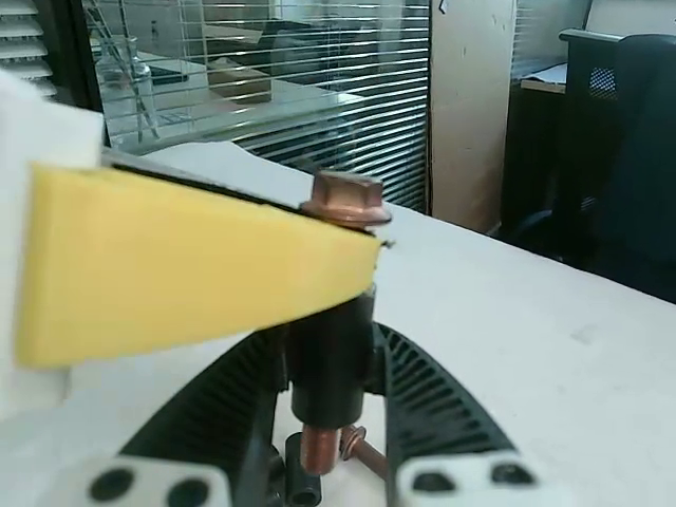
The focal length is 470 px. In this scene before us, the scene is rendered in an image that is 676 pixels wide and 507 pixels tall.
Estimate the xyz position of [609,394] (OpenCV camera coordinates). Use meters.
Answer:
(0.173, 0.093, 0.317)

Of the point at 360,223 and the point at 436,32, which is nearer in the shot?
the point at 360,223

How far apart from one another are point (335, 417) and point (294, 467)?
0.459 feet

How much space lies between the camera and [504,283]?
44.0cm

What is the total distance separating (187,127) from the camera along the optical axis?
44.06 inches

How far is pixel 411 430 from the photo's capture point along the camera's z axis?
0.086 metres

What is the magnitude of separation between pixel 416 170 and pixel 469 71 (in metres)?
0.434

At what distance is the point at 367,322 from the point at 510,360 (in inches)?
10.08

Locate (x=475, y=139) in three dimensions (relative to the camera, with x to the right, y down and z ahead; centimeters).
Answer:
(55.0, -49.1, 205.5)

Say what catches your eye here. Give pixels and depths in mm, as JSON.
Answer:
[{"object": "black sleeve", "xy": [330, 370], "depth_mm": 120}]

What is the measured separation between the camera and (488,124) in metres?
2.082

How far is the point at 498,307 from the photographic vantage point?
40.4 centimetres

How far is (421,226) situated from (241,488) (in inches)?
19.01

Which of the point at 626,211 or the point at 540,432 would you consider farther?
the point at 626,211

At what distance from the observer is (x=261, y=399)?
0.316 feet

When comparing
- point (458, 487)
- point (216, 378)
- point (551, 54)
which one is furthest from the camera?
point (551, 54)

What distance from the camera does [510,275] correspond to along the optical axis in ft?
1.493

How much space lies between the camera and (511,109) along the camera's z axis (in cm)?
216.7
